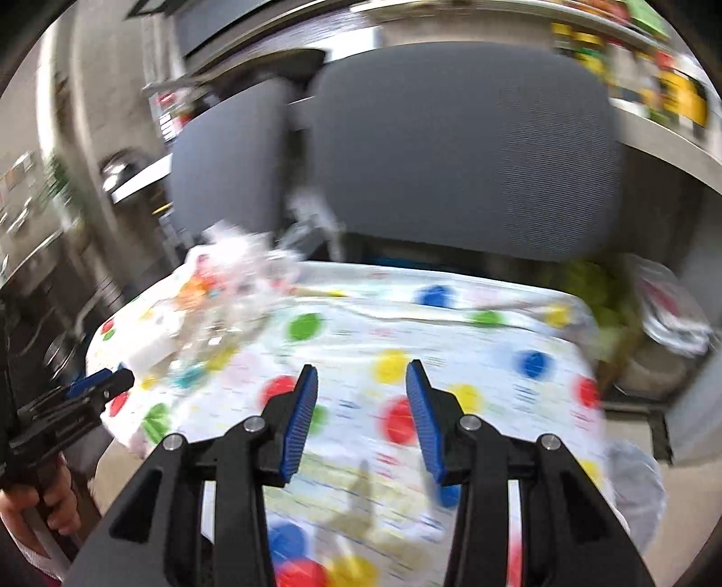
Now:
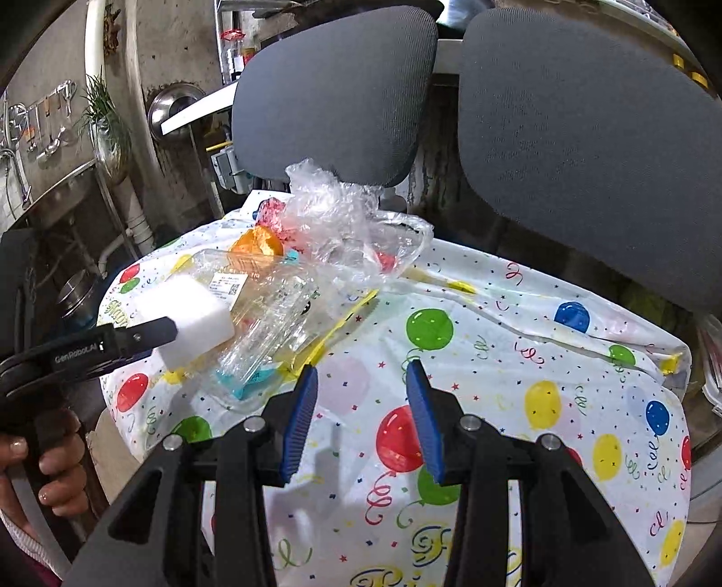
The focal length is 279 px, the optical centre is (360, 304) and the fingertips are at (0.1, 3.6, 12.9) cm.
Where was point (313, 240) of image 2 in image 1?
[229, 280]
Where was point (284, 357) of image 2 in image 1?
[208, 359]
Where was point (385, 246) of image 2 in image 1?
[275, 275]
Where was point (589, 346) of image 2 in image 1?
[448, 317]
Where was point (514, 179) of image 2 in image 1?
[361, 200]
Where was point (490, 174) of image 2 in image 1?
[343, 201]
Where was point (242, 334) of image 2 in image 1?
[183, 349]
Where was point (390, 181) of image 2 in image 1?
[278, 226]
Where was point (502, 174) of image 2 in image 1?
[352, 198]
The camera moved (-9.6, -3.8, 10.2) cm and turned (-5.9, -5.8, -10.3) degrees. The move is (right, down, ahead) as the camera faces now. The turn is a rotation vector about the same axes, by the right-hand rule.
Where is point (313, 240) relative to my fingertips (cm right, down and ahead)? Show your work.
Match in image 1: (229, 280)
Lens distortion: too large to triangulate
Depth ~ 28.8 cm
Right of the camera ~ -5.0 cm
Down from the camera ~ -6.7 cm
From the fingertips = (right, down, depth) - fingertips = (-5.0, -6.7, 28.8) - (0.1, 3.6, 12.9) = (-5.1, -10.3, 15.9) cm
Between the fingers? no
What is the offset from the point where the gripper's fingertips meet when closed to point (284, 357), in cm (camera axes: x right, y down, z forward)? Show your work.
Match in image 1: (208, 359)
Lens distortion: noticeable, but triangulation still works here
With the camera's turn undone = (208, 359) rotated by (5.9, 5.8, 10.3) degrees = (240, 304)
Parallax in y = 304 - 357 = -53 px
Pixels from centre = 304 - 304 = 0 px
Depth = (focal length * move down - pixels from centre * move ahead) / parallax = (279 * (-3.8) - 0 * 10.2) / (-53) = (-1060.2 - 0) / (-53) = -1060.2 / (-53) = 20.0 cm
Right of the camera ~ -5.7 cm
Down from the camera ~ 4.0 cm
From the fingertips = (right, down, depth) - fingertips = (-5.7, 4.0, 20.0) - (0.1, 3.6, 12.9) = (-5.8, 0.4, 7.1) cm
Between the fingers? no
